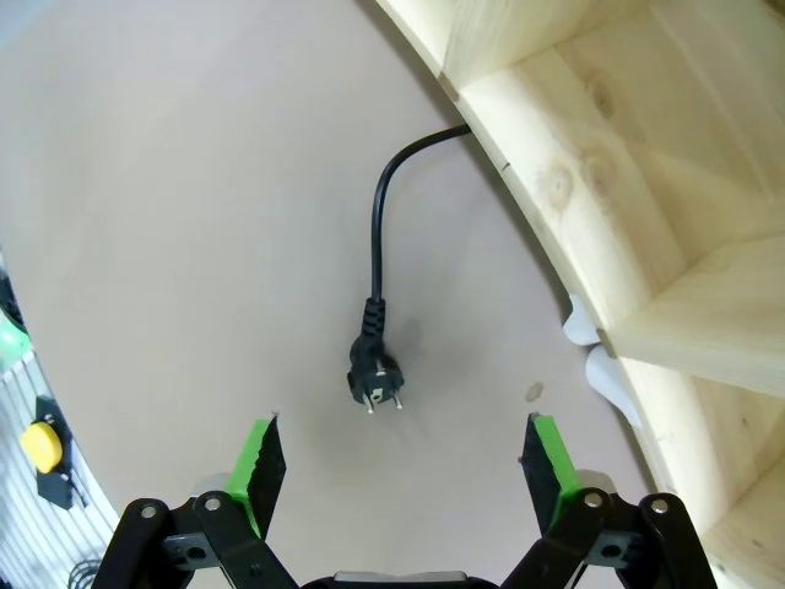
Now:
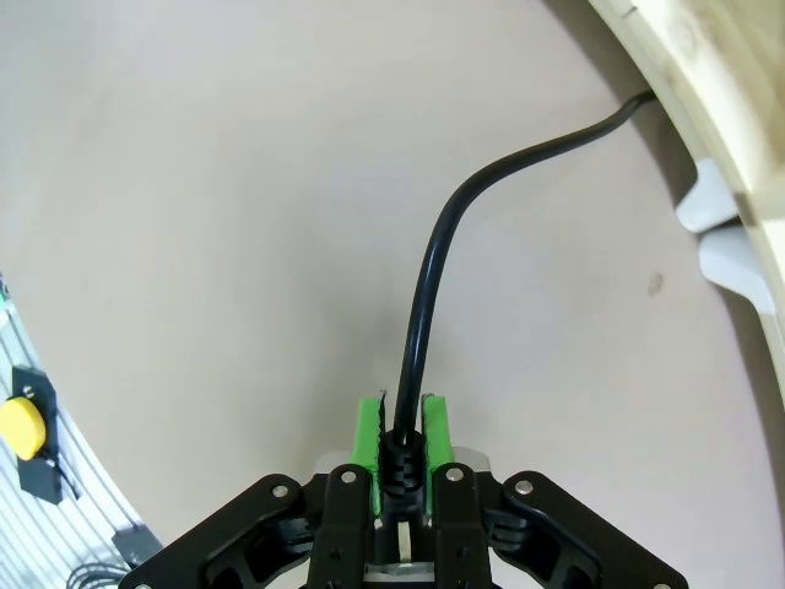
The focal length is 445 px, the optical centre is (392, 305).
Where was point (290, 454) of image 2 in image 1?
hidden
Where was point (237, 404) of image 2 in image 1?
[197, 458]
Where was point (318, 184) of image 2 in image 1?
[254, 306]
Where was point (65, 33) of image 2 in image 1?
[70, 149]
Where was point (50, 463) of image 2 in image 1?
[64, 477]
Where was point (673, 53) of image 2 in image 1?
[540, 205]
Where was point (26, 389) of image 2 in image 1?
[47, 416]
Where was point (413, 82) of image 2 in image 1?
[330, 224]
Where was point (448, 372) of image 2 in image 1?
[346, 451]
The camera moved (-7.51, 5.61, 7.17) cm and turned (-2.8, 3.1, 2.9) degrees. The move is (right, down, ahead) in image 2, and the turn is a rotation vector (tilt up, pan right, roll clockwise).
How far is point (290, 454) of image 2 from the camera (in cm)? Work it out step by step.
In image 1: hidden, so can't triangulate
Depth ≈ 23.6 cm
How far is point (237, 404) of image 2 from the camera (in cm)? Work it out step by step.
In image 1: (197, 458)
Lens distortion: too large to triangulate
Depth ≈ 23.2 cm
